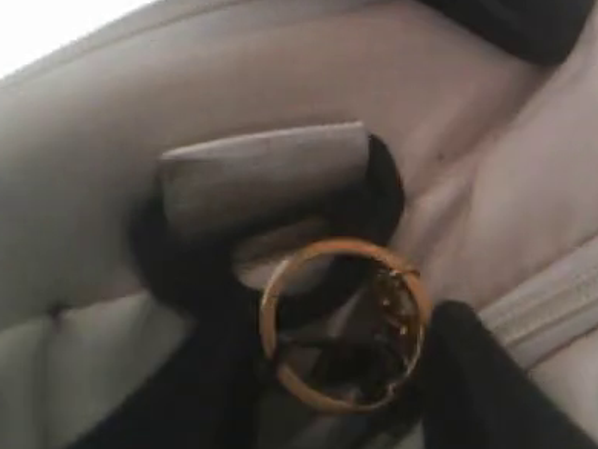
Relative to the camera, the point at (190,244) sits at a depth of 0.125 m.
Looking through the camera, the point at (52,13) is about 0.410 m away.
The distance between the lens and the point at (327,106) is 0.133 m.
Taking depth into account, the point at (233,103) and the point at (327,106) are 0.017 m apart.
Of the point at (23,8) and the point at (209,117), the more remote from the camera is the point at (23,8).
In this image, the depth of the point at (348,104) is roughly 0.134 m.
The point at (233,103) has a depth from the camera of 0.126 m.
